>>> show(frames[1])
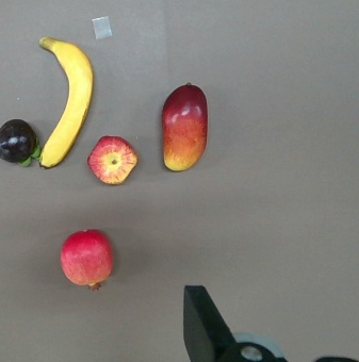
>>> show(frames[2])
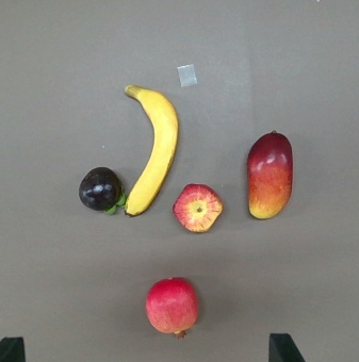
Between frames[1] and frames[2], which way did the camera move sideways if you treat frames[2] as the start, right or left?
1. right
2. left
1
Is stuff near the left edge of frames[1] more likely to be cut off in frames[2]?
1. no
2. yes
1
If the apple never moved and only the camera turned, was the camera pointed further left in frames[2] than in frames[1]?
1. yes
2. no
1
